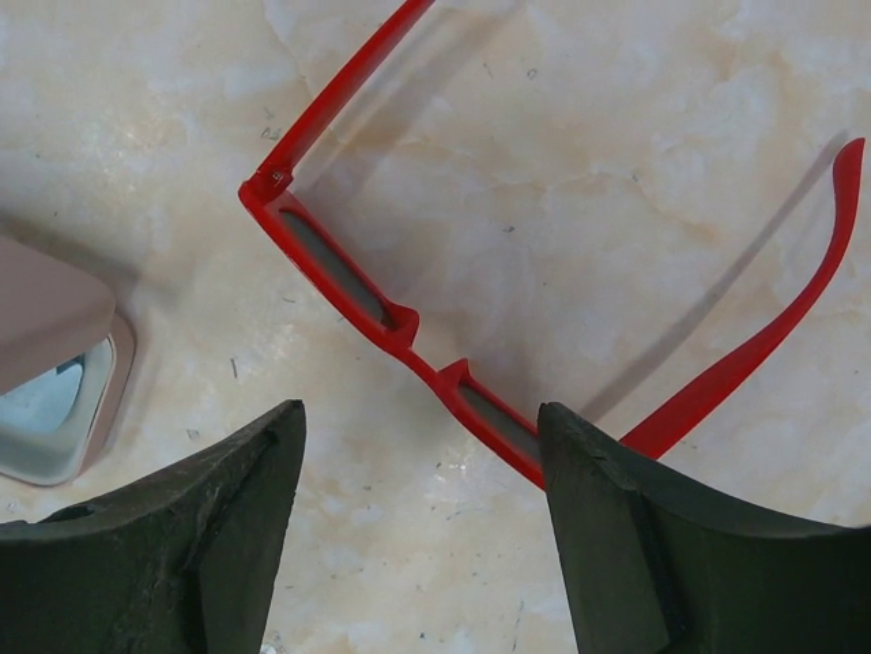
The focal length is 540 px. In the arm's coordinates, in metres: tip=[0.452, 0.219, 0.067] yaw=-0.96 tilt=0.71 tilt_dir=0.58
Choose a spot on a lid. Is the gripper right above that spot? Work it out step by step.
Lid: at (56, 309)
Going straight down, the gripper lands at: (420, 366)
Gap right in the picture ≈ -0.101 m
Gap up in the picture ≈ 0.025 m
Picture right, in the arm's axes = (cos(yaw), sin(yaw)) = (cos(-0.96), sin(-0.96)) = (0.574, -0.819)
Picture up, in the arm's axes = (-sin(yaw), cos(yaw)) = (0.819, 0.574)
Move = gap right · picture right + gap up · picture up = -0.101 · (0.574, -0.819) + 0.025 · (0.819, 0.574) = (-0.037, 0.097) m
Target = tip + move = (0.452, 0.219) + (-0.037, 0.097) = (0.415, 0.316) m
Length of the move = √((-0.037)² + 0.097²) = 0.104 m
Lined up (within 0.02 m)? 0.104 ≥ 0.02, so no
